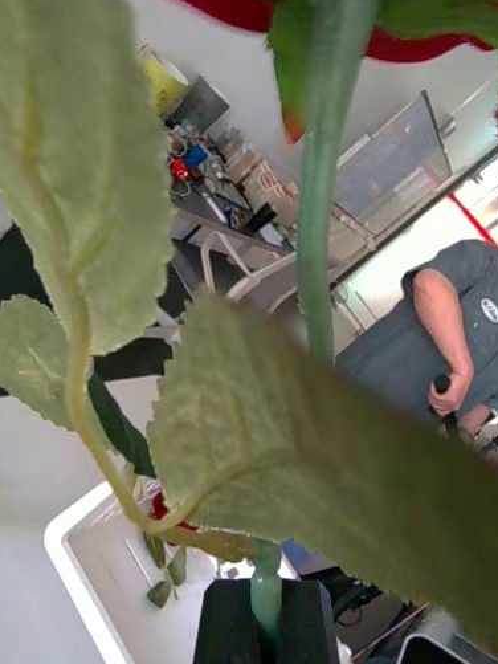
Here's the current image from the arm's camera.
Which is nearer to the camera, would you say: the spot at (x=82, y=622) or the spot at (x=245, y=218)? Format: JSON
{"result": "spot at (x=82, y=622)"}
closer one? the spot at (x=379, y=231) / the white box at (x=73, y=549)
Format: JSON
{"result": "white box at (x=73, y=549)"}
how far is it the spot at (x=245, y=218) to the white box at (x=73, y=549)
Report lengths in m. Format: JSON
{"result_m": 2.09}
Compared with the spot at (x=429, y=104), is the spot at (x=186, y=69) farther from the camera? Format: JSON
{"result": false}
